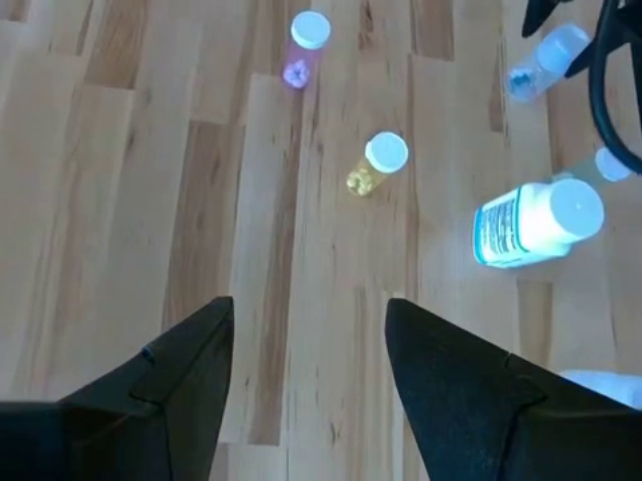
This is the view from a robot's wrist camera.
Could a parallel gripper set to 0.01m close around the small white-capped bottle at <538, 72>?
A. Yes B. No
B

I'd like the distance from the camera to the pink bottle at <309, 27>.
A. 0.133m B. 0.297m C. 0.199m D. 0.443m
B

